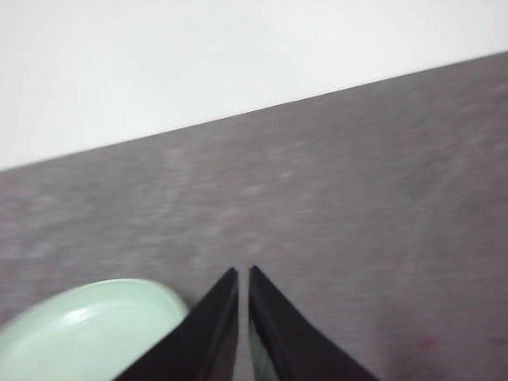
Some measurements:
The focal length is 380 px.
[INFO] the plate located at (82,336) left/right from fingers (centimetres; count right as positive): -13.3
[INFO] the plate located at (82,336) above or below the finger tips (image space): below
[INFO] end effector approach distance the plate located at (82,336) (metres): 0.152
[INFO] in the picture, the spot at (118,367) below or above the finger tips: below
